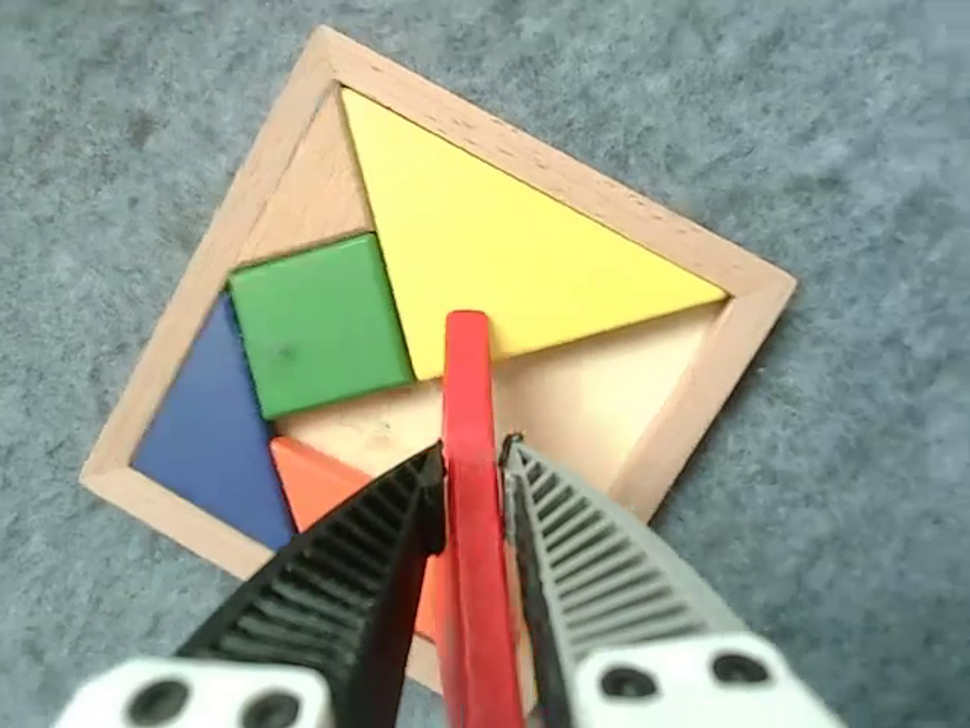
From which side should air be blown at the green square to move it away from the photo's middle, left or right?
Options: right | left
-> right
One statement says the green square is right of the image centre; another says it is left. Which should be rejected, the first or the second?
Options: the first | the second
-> the first
